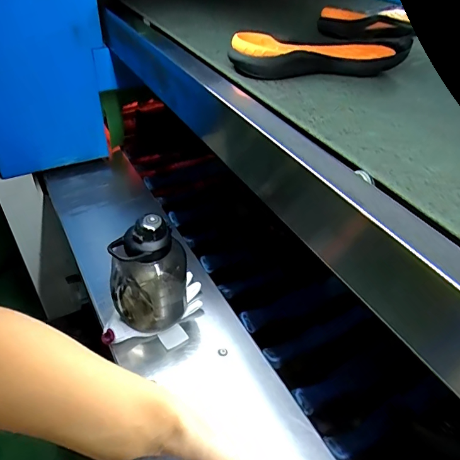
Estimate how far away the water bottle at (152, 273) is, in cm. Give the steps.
Edges: (147, 213), (154, 333)
True size ≈ 20.9 cm
Size in pixels = √((154 − 147)² + (333 − 213)²) = 120 px
Focal length ≈ 400 px
Distance from the camera = focal length × true size / size in pixels = 400 × 20.9 / 120 = 69.7 cm
